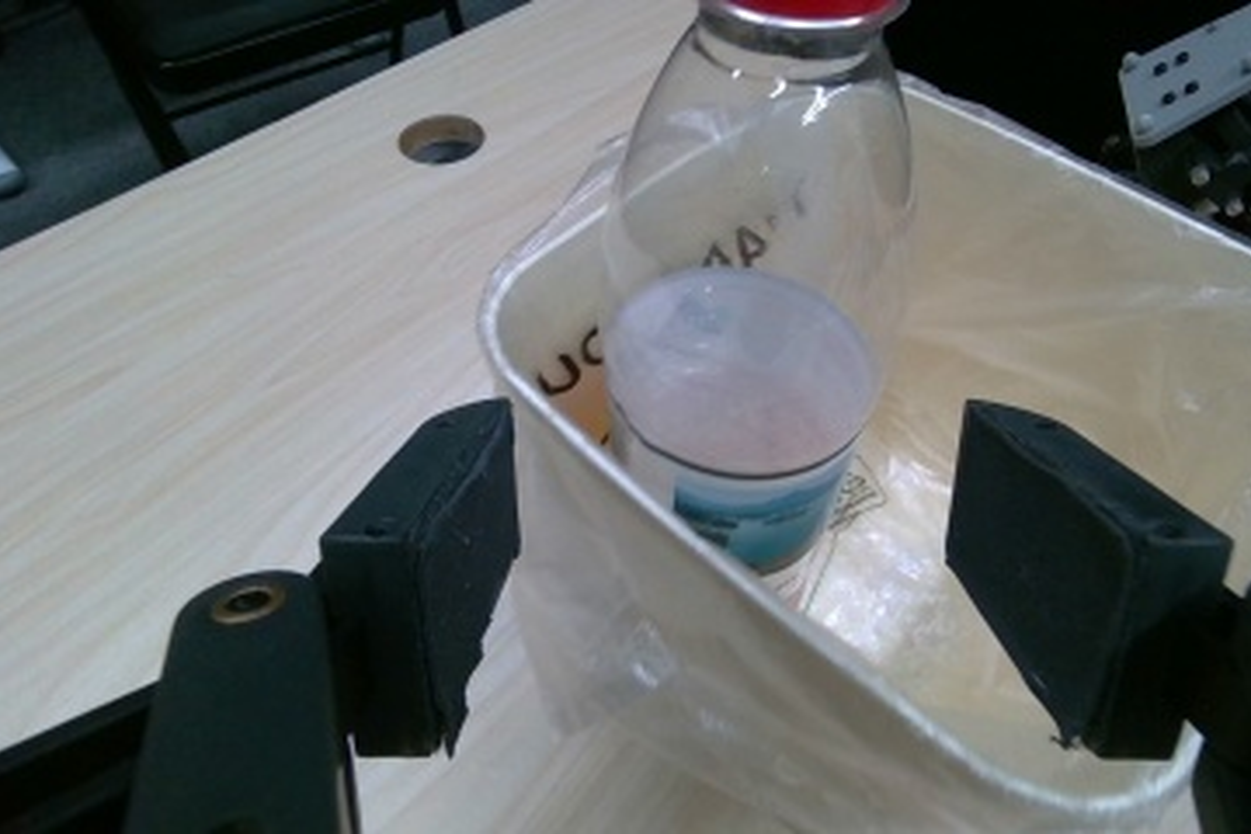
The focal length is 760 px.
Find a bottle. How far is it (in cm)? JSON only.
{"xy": [759, 210], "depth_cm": 12.1}
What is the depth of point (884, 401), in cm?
30.1
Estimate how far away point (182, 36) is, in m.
0.893
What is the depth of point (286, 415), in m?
0.319
